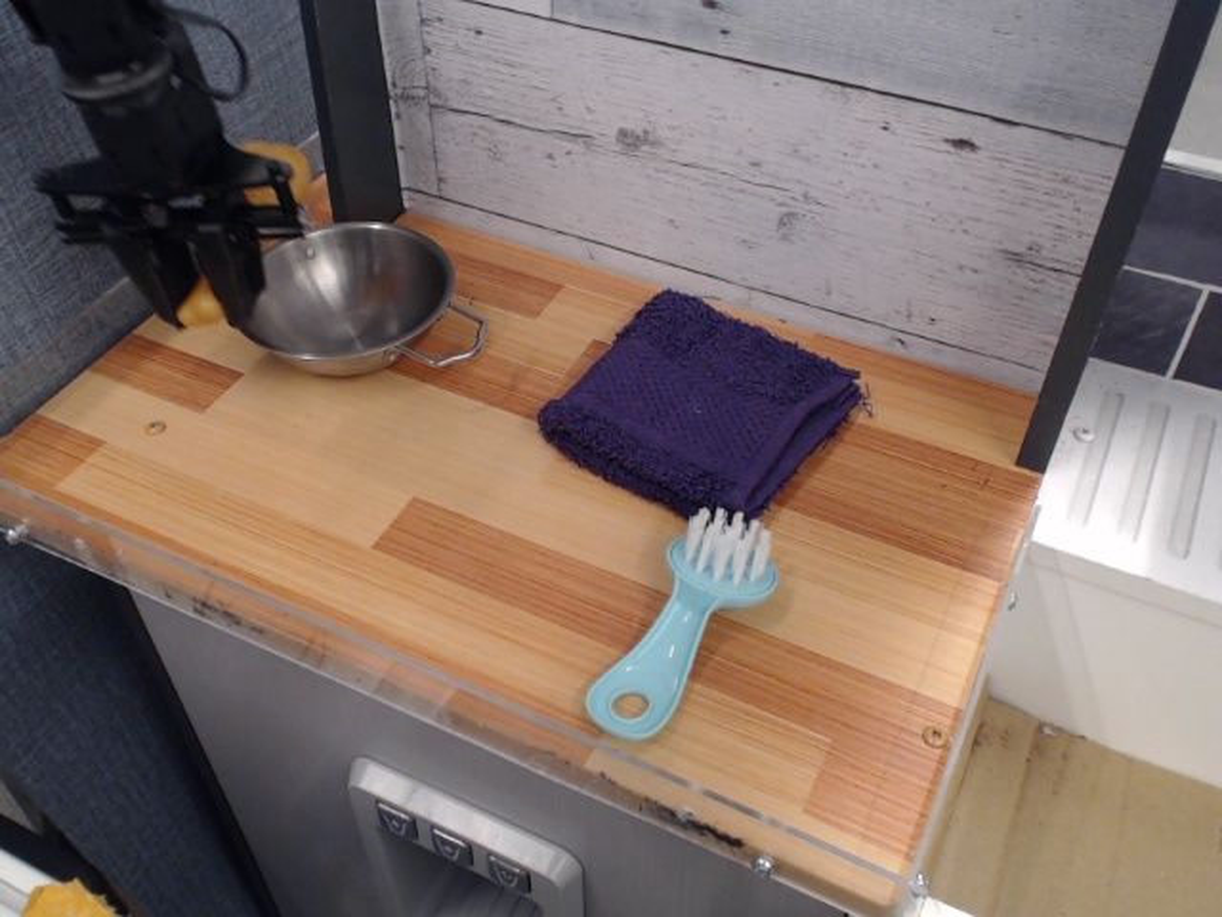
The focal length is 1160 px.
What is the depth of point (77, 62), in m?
0.395
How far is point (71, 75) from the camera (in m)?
0.398
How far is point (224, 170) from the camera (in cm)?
43.8
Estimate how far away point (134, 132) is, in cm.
41.5
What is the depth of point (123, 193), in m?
0.436
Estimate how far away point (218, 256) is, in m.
0.449
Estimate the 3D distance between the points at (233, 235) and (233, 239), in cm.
0.1
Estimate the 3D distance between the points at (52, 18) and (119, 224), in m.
0.084
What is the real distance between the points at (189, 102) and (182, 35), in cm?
2.4
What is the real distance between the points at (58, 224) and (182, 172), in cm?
6.7
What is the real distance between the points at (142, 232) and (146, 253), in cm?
0.8
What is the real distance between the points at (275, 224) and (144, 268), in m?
0.058
